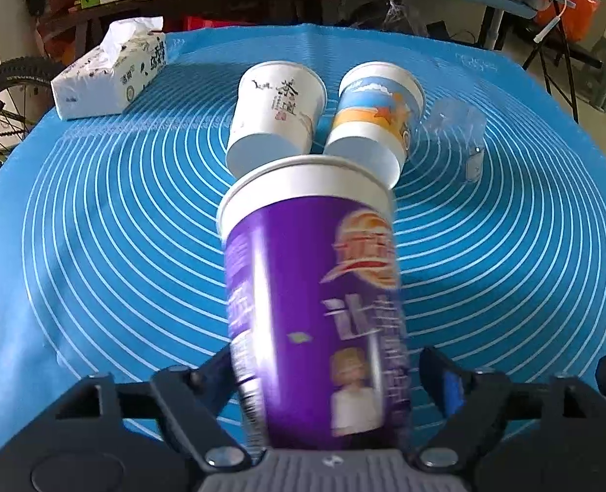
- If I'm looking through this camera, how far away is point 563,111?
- It's roughly 37.7 centimeters from the lens.
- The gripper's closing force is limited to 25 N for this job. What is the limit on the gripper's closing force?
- 25 N
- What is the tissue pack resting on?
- The tissue pack is on the covered table.
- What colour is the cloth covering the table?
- Blue with white lines
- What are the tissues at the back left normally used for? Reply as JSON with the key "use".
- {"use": "wiping hands, faces or small spills"}
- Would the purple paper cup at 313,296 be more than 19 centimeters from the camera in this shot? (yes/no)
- no
